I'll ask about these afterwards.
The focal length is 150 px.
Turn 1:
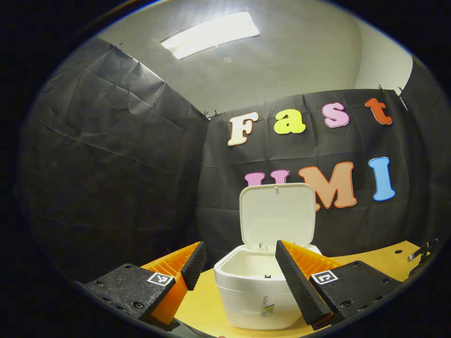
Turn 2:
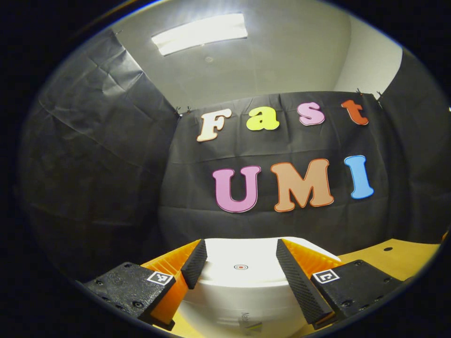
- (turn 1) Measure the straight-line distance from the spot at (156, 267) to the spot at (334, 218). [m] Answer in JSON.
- {"result_m": 0.883}
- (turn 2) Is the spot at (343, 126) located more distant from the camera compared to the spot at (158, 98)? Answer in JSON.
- {"result": false}
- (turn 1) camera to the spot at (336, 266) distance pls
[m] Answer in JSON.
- {"result_m": 0.058}
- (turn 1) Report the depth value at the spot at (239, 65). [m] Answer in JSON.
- {"result_m": 1.516}
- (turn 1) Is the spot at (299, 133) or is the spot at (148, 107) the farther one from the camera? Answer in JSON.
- {"result": "spot at (299, 133)"}
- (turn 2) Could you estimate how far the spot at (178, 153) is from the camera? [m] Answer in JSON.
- {"result_m": 1.058}
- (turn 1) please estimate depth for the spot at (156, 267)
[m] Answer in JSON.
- {"result_m": 0.077}
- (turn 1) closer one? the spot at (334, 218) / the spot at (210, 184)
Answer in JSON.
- {"result": "spot at (334, 218)"}
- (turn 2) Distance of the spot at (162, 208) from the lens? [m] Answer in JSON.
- {"result_m": 0.950}
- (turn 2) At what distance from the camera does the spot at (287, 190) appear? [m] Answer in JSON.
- {"result_m": 0.735}
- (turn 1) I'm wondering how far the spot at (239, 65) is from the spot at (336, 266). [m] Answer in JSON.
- {"result_m": 2.196}
